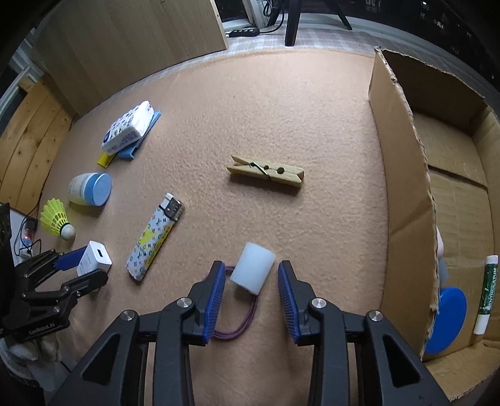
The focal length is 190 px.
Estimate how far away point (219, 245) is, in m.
0.14
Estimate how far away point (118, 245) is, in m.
0.17
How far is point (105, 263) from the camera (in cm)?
15.5
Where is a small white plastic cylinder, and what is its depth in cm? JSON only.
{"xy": [252, 268], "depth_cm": 11.7}
